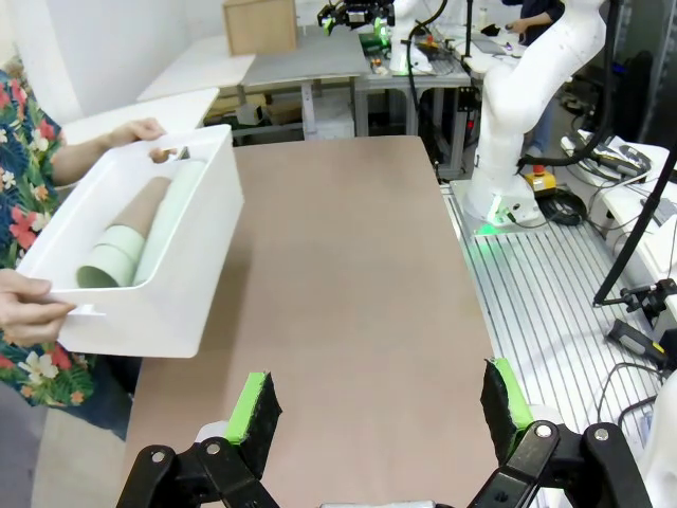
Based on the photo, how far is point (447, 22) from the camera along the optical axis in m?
2.423

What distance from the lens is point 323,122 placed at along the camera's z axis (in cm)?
193.2

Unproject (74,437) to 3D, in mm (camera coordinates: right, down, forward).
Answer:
(-1189, 778, 1278)

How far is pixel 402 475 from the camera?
18.13 inches

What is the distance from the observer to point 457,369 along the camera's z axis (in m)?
0.566

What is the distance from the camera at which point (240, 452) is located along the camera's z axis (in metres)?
0.099

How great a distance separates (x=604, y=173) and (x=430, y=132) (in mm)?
1571

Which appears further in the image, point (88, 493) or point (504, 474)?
point (88, 493)

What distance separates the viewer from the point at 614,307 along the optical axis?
2.526 feet

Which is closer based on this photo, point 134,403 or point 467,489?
point 467,489

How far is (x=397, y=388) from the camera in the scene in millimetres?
553

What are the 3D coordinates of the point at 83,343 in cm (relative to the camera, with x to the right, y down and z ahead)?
(-33.4, 10.4, 40.8)

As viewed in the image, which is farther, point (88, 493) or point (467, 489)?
point (88, 493)

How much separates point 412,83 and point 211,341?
5.238 ft

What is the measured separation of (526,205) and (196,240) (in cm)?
85.9

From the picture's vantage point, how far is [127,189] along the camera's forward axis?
60.6 centimetres

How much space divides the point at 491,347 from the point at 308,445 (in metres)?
0.328

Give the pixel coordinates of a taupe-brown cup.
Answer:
(139, 212)
